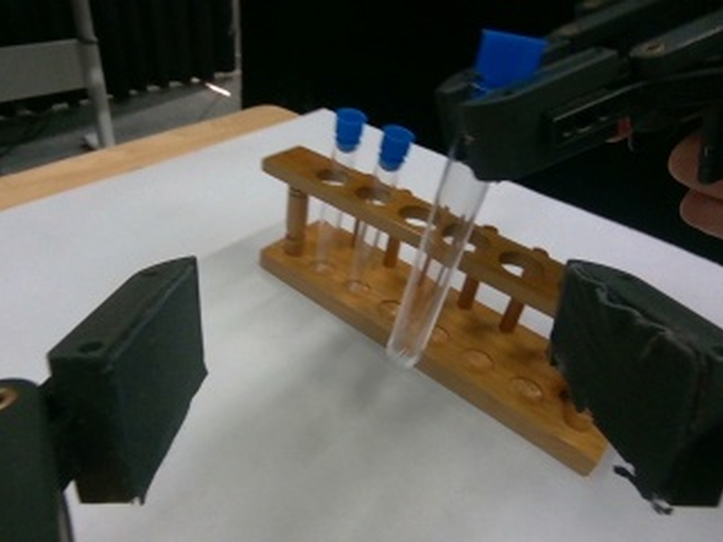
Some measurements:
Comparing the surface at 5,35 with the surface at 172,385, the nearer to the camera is the surface at 172,385.
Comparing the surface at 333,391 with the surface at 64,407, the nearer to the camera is the surface at 64,407.
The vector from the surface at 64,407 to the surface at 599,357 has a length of 0.08 m.
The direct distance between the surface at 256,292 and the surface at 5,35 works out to 1.97 m.
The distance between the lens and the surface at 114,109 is 2.07 m.
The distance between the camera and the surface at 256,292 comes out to 0.33 m.
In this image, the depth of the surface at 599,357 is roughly 0.09 m.
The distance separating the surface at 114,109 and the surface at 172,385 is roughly 2.36 m.
